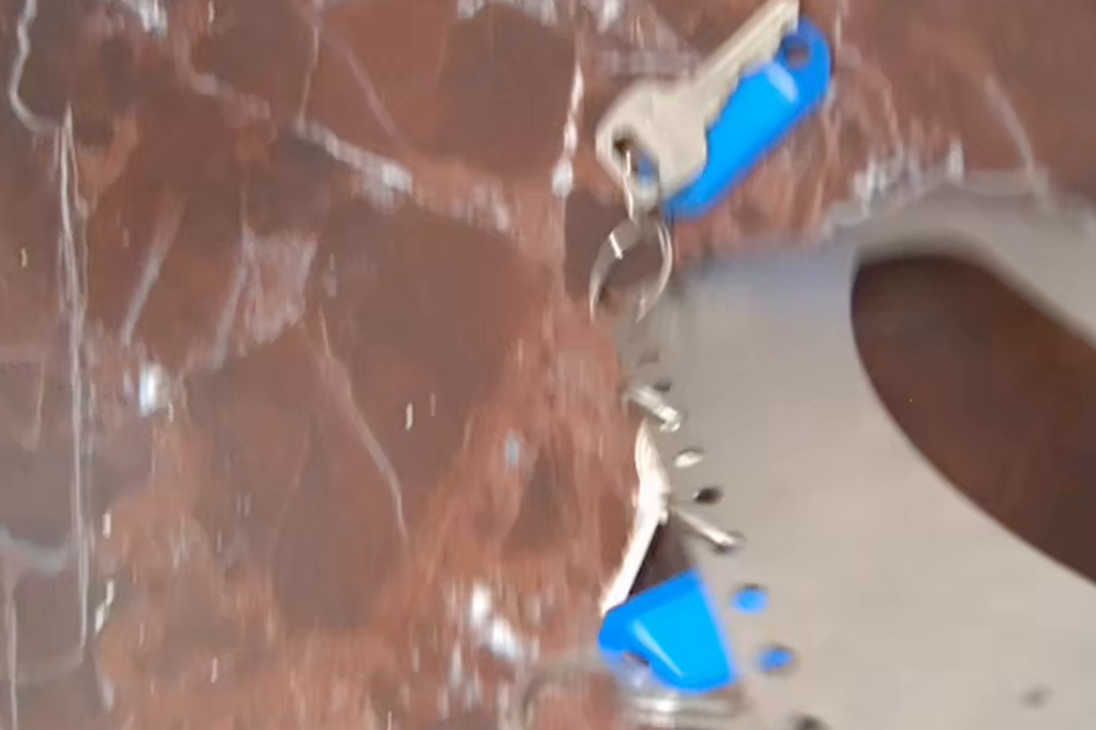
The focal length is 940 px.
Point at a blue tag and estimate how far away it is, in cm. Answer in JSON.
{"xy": [778, 95], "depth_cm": 20.1}
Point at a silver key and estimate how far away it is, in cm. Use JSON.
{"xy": [657, 124], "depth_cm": 21.0}
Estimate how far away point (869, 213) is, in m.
0.191
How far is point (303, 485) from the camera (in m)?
0.218
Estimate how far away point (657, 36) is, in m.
0.217
